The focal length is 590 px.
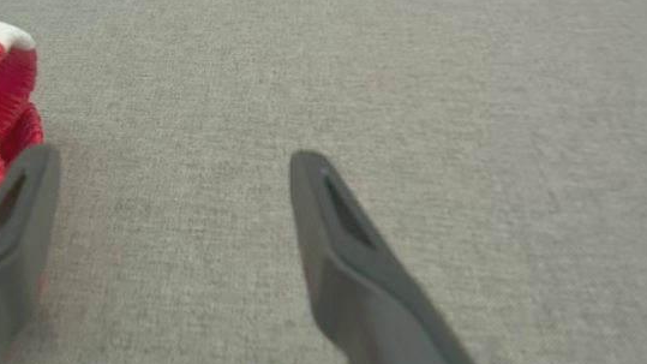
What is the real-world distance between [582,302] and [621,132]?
8.0cm

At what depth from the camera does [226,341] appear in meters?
0.155

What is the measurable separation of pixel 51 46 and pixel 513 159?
0.639ft

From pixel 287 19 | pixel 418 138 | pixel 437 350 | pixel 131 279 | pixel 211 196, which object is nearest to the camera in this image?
pixel 437 350

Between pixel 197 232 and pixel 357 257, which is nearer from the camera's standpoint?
pixel 357 257

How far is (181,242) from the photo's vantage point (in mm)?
175

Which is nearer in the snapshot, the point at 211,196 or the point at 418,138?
the point at 211,196

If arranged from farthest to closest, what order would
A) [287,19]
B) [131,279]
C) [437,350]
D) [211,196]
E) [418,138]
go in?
[287,19] > [418,138] > [211,196] > [131,279] > [437,350]

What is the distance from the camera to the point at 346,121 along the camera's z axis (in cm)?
22.1

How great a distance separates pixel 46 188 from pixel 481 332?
12.0cm

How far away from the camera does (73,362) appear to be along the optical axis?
5.72 inches

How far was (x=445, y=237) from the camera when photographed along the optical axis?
18.7 centimetres

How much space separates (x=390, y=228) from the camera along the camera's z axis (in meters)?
0.187

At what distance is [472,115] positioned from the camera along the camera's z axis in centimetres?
23.0

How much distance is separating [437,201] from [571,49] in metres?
0.117

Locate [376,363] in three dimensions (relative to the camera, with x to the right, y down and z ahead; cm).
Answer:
(0.6, 2.2, 7.6)

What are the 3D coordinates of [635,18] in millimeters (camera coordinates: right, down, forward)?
(139, -75, 297)

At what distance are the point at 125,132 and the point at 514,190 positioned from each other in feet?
0.433

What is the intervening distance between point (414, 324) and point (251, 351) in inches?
3.38

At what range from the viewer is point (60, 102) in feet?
0.708

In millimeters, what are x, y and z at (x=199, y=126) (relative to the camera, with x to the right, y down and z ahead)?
(-45, -20, 213)

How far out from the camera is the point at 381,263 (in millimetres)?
86
